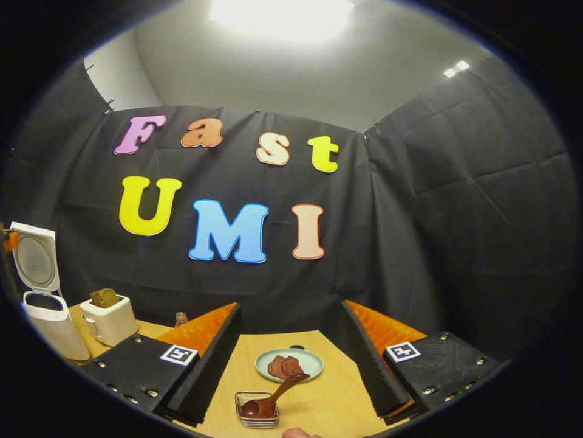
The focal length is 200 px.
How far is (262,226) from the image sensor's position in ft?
2.835

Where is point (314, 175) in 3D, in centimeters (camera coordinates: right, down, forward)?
(12.3, -25.9, 100.4)

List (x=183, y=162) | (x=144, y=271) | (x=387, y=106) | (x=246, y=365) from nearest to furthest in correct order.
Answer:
(x=246, y=365) → (x=144, y=271) → (x=183, y=162) → (x=387, y=106)

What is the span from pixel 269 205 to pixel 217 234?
28.1 cm

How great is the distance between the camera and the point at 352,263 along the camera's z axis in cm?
91.2

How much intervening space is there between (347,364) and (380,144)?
1253mm

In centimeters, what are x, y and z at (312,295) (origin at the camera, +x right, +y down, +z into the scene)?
(9.7, 39.7, 83.6)

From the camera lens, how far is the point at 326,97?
1890 mm

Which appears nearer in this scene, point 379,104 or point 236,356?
point 236,356

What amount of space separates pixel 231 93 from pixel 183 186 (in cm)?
193.7

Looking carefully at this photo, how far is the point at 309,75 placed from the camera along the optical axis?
1565 mm

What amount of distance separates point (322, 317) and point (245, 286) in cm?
39.9

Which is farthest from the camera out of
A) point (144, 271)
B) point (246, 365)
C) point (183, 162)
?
point (183, 162)

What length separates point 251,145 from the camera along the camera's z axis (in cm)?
95.3

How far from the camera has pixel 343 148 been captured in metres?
1.111

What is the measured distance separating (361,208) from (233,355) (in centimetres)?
95.3

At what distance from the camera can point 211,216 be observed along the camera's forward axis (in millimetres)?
814

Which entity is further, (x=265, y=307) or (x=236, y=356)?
(x=265, y=307)

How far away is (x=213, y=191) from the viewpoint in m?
0.840

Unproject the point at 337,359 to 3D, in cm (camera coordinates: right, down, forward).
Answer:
(14.5, 49.1, 44.4)

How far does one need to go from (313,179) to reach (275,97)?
178.1 cm

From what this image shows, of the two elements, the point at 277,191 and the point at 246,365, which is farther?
the point at 277,191

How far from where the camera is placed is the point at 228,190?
33.90 inches
